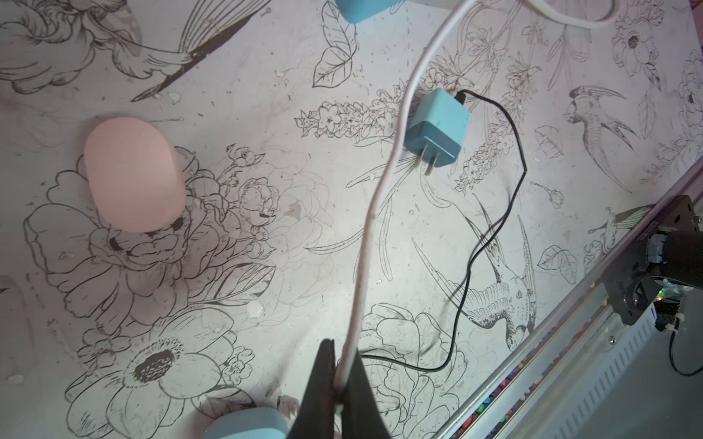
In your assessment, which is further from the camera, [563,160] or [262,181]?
[563,160]

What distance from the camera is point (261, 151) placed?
0.178m

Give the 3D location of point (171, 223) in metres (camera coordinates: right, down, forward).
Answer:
(-0.109, 0.005, 0.161)

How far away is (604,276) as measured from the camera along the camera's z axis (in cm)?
29.9

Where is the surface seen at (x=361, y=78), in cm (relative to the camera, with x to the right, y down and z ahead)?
(1.7, -10.5, 20.3)

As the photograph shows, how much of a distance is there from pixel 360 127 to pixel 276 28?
0.296ft

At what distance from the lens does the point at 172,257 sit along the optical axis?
161 mm

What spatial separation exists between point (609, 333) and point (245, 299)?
0.417m

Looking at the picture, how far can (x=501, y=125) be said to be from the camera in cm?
25.0

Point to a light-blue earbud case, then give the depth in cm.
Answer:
[247, 422], 15.7 cm

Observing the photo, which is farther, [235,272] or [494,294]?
[494,294]

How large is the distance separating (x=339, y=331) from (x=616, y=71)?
17.65 inches

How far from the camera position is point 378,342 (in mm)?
206

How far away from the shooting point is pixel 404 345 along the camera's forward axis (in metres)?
0.214

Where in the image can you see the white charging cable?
[370, 212]

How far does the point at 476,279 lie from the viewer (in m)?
0.239

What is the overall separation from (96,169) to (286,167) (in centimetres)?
10.4

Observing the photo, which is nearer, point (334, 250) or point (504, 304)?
point (334, 250)

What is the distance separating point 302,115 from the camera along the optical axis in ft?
0.615
